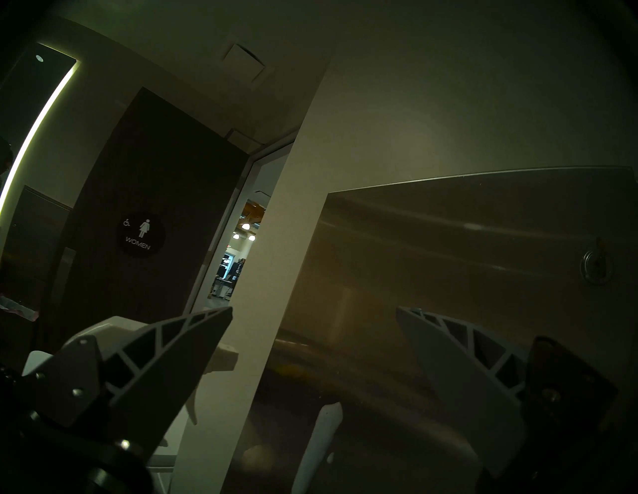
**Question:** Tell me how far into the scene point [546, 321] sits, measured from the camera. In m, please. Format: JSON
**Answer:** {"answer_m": 0.115}

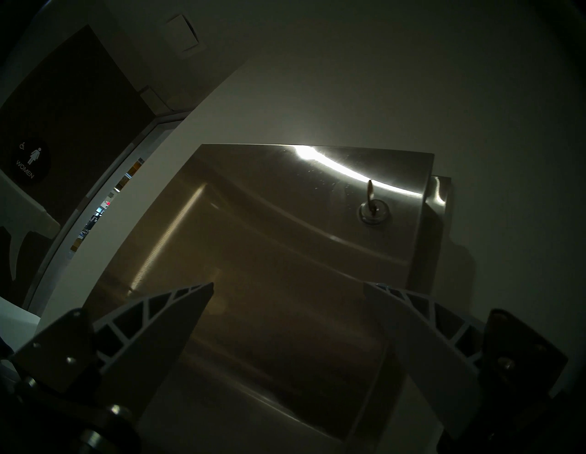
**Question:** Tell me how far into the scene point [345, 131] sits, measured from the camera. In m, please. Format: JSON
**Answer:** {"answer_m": 0.315}

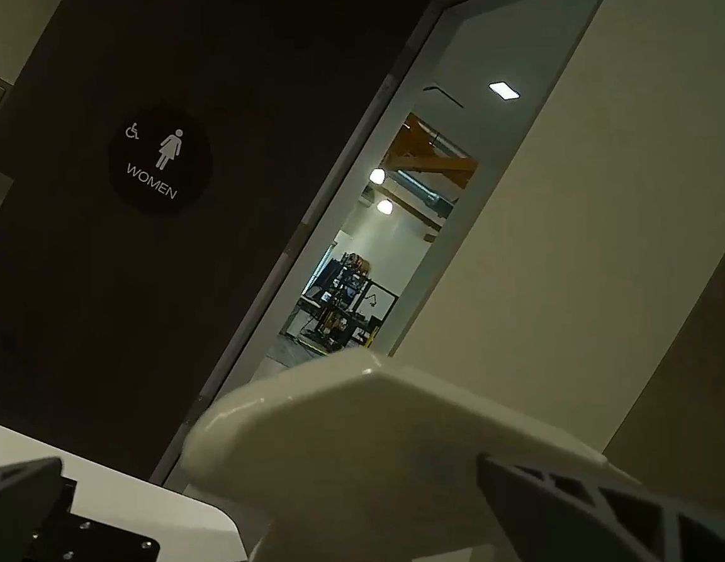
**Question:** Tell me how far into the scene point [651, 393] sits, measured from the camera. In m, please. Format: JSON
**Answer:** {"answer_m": 0.282}

